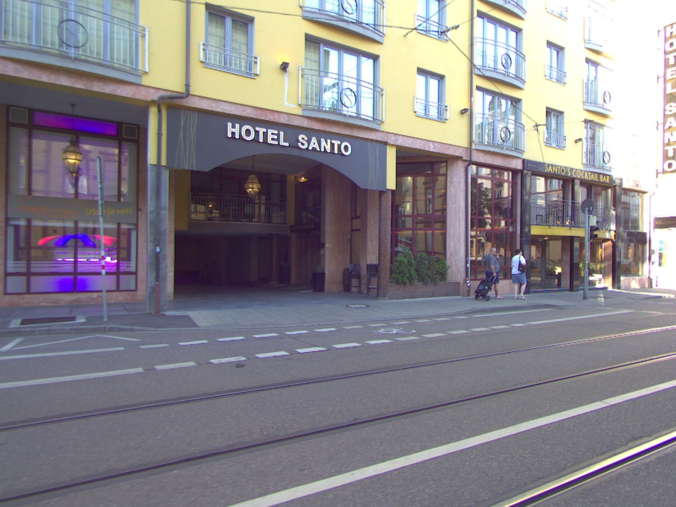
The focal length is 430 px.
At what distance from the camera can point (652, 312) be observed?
1243cm

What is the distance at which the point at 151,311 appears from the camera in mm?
10683

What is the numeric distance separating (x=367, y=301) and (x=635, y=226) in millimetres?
17444

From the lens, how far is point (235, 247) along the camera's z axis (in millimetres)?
24393

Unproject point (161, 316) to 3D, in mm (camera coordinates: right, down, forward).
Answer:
(-4350, 1491, 10803)

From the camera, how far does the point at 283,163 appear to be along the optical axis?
686 inches

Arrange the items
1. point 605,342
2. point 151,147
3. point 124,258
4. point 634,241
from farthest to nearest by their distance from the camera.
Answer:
1. point 634,241
2. point 124,258
3. point 151,147
4. point 605,342

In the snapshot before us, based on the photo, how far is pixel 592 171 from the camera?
789 inches

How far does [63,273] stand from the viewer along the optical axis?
12.1m

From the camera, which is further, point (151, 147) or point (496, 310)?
point (496, 310)

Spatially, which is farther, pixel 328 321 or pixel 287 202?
pixel 287 202

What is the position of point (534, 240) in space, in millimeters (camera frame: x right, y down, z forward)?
(9900, -634, 21622)

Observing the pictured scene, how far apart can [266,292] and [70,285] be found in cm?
728

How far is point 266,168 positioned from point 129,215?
21.4ft

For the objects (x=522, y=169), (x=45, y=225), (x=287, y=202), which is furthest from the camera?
(x=287, y=202)

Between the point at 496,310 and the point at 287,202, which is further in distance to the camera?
the point at 287,202

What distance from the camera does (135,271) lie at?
512 inches

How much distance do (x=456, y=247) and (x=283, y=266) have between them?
801 cm

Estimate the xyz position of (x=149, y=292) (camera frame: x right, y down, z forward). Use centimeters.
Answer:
(-459, 90, 1065)

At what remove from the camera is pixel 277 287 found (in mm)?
19632

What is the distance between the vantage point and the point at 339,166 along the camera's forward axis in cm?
1333

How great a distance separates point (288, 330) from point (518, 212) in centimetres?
1203

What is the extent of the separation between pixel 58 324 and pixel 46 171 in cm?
464
